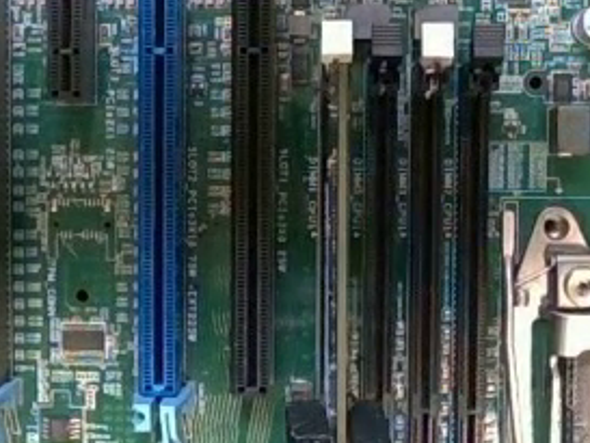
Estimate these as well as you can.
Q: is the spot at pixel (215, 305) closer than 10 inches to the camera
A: yes
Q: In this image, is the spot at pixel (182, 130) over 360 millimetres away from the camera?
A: no
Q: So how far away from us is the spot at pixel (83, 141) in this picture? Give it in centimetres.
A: 19.3 centimetres or so.
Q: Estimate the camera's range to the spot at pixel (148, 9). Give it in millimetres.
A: That's 183 millimetres.
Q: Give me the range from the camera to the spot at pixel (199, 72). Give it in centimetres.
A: I'd say 19.1 centimetres.
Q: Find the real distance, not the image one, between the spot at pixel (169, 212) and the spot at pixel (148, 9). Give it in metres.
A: I get 0.045 metres.
